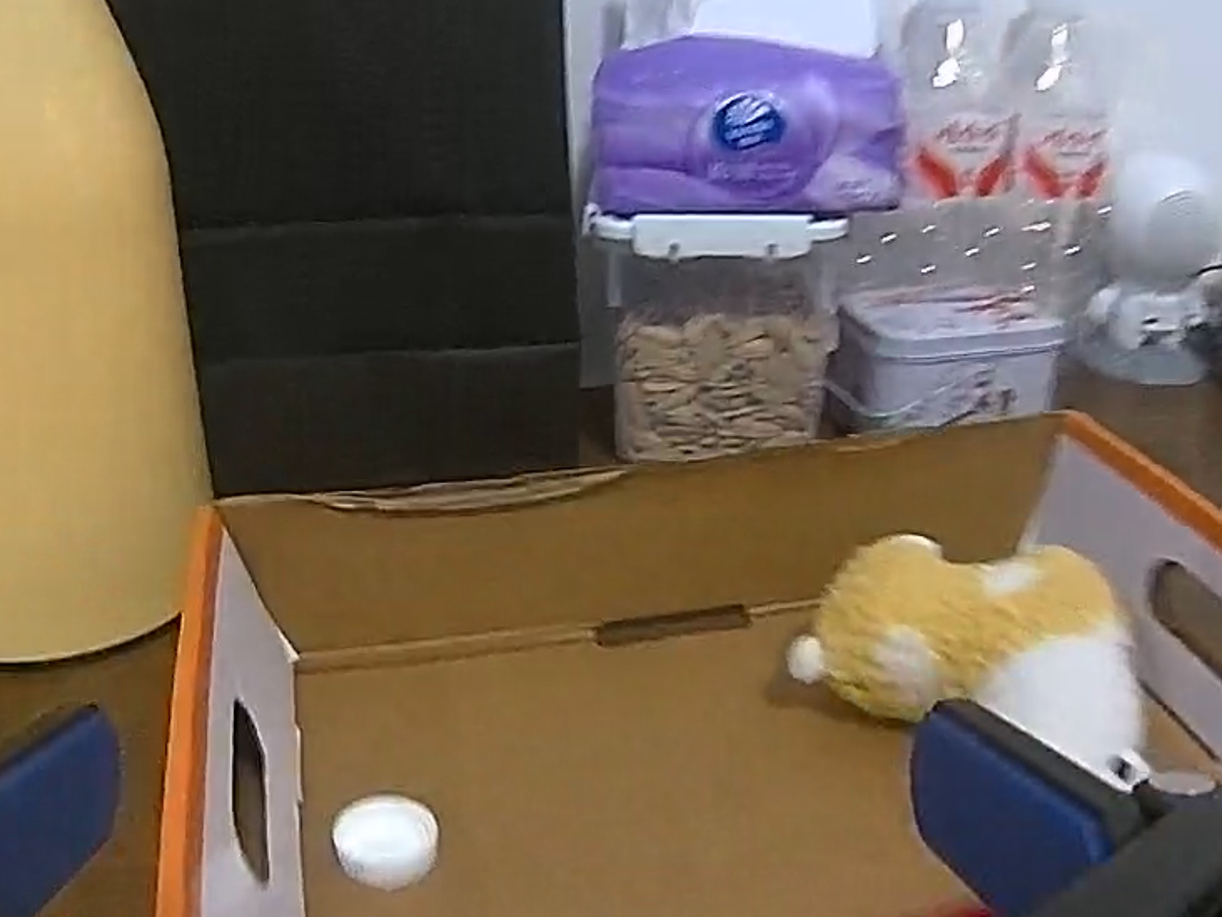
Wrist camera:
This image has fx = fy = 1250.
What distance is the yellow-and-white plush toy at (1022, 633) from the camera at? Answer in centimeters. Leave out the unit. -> 35.6
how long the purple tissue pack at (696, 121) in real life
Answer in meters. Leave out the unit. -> 0.137
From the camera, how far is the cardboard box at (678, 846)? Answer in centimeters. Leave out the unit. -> 35.2
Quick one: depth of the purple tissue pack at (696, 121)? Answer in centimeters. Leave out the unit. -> 52.9
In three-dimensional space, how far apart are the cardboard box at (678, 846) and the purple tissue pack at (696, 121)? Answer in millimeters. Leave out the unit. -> 311
